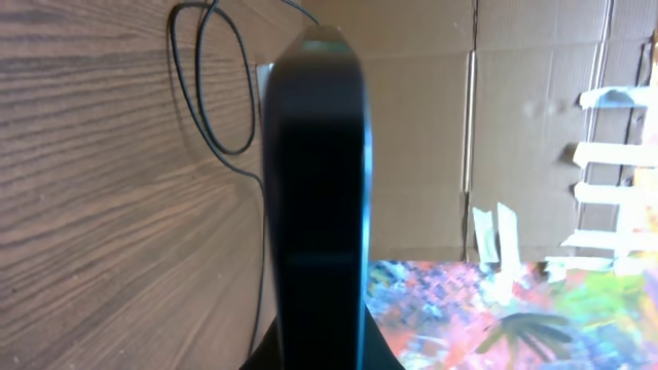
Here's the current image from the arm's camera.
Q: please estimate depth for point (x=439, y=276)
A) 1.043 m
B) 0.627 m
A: A
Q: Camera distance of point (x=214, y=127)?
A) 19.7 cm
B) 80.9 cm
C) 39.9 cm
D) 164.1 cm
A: C
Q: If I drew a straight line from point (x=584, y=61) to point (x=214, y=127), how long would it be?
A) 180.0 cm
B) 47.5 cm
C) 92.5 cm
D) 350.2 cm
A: C
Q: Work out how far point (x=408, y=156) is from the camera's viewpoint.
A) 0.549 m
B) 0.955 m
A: B
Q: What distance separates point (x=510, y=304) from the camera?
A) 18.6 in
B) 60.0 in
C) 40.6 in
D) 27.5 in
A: C
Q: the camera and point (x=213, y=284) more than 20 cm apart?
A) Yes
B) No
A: A
